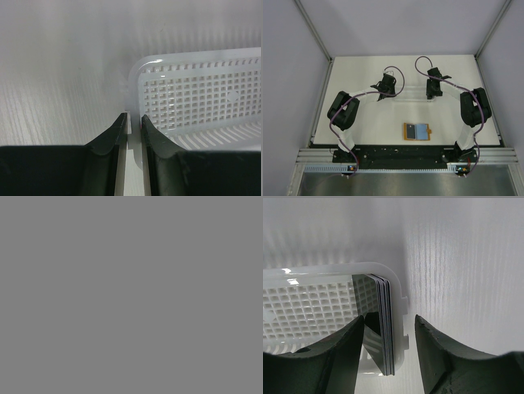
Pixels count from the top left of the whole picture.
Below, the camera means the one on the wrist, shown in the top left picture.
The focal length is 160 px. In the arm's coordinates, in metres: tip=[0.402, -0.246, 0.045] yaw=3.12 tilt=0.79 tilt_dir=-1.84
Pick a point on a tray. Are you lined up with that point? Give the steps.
Tray: at (195, 94)
Going straight down, the gripper lands at: (131, 116)
Error right in the image ≈ 0.078 m
Error up in the image ≈ 0.020 m
Image right, in the arm's axes = (cos(yaw), sin(yaw)) = (cos(3.12), sin(3.12)) = (-1.000, 0.022)
Image up, in the arm's axes = (-sin(yaw), cos(yaw)) = (-0.022, -1.000)
Move = error right * image right + error up * image up = 0.078 * (-1.000, 0.022) + 0.020 * (-0.022, -1.000) = (-0.078, -0.018) m
Target = tip + move = (0.402, -0.246) + (-0.078, -0.018) = (0.324, -0.264) m
Distance to move = sqrt((-0.078)^2 + (-0.018)^2) = 0.080 m
Lined up (within 0.02 m)? 0.080 >= 0.02, so no
